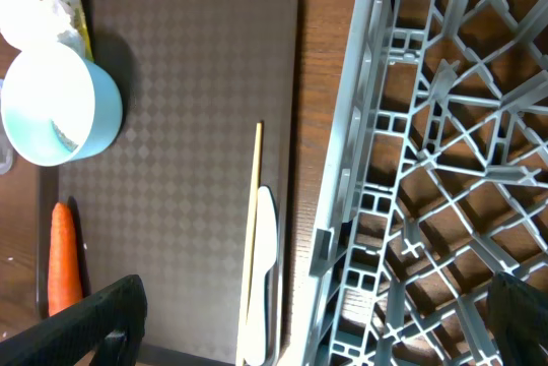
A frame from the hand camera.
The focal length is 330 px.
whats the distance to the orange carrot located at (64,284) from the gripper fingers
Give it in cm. 38.6
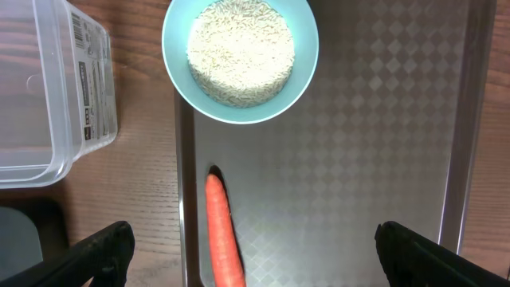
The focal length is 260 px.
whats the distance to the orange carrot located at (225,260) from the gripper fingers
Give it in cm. 17.7
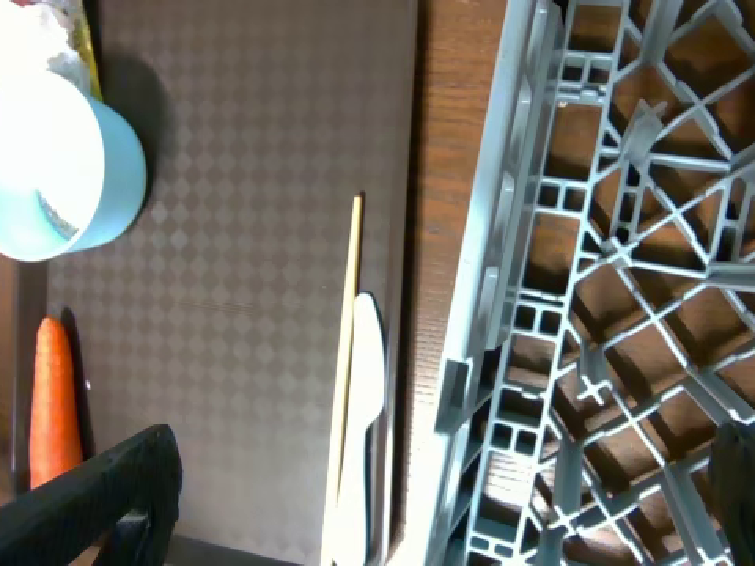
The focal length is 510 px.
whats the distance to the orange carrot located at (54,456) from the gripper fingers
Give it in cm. 38.7
